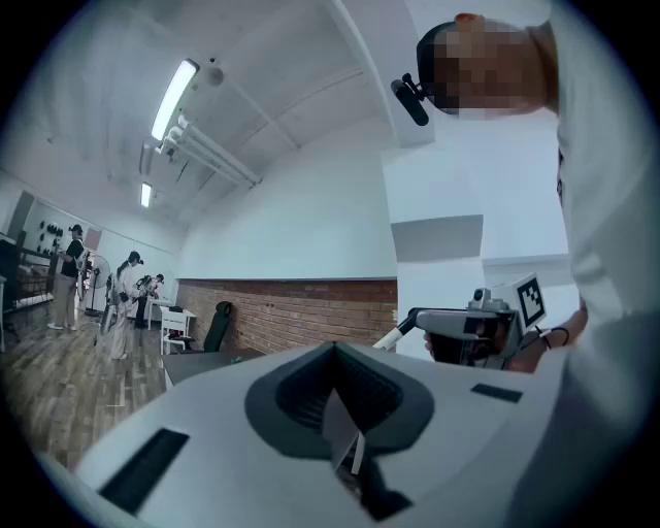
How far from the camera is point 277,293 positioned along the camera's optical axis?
1345 millimetres

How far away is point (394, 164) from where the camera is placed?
735mm

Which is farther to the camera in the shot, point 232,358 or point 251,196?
point 251,196

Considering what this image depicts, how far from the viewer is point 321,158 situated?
4.588ft

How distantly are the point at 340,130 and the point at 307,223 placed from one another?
3.978ft

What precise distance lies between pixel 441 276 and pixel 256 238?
5.222ft

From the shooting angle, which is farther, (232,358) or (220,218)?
(220,218)

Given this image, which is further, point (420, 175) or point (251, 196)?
point (251, 196)

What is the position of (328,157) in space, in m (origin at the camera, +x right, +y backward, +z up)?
(-0.029, -1.351, 1.049)

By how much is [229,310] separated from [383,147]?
2275mm

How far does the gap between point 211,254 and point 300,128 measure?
215.3cm

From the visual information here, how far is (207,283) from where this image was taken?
2.20 m

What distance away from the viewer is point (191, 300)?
2.49 m

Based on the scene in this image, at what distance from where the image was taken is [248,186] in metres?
1.94

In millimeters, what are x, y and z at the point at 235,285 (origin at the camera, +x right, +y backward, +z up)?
(-1171, -1723, -258)

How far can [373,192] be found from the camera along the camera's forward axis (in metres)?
1.00

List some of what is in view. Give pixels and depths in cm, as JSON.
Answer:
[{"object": "marker", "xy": [392, 335], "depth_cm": 18.9}]

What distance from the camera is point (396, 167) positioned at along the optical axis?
724 mm
